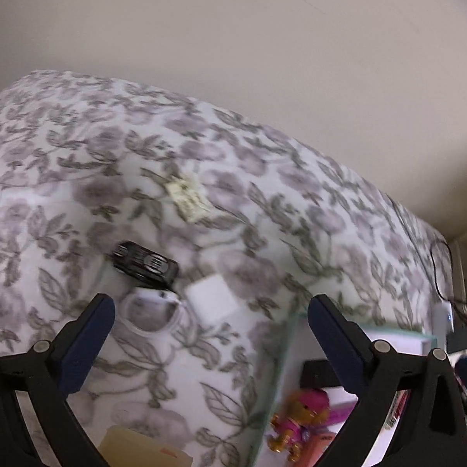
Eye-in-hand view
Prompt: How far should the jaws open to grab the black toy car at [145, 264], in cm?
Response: 3.3 cm

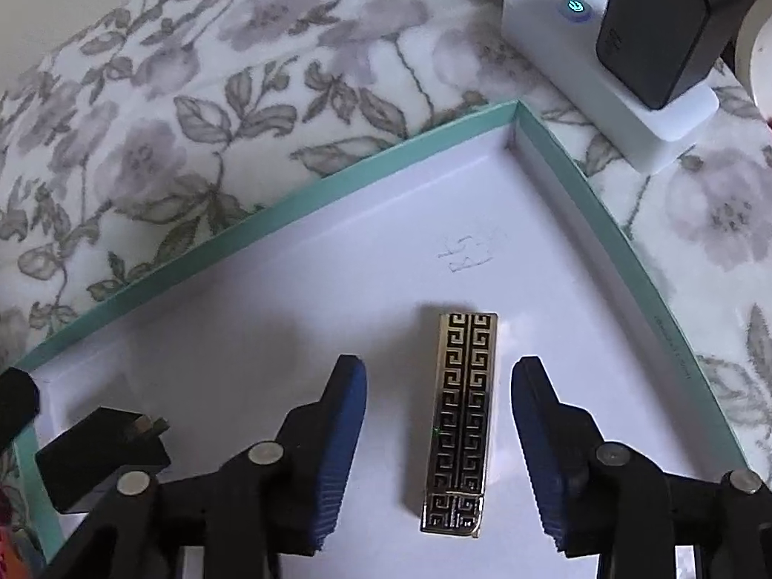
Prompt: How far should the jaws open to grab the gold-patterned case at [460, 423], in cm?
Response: 2.0 cm

